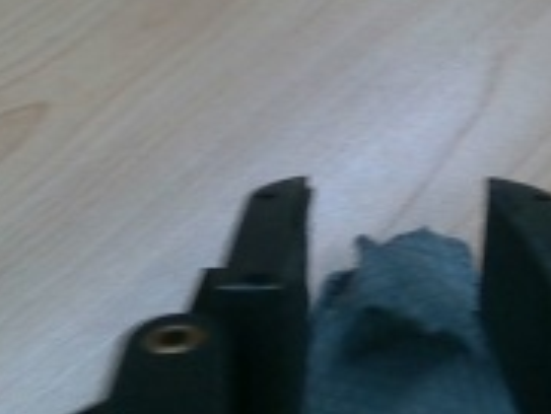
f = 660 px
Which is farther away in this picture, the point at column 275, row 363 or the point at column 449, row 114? The point at column 449, row 114.
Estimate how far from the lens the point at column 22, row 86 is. 6.1 inches.
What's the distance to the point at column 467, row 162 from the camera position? 5.4 inches.
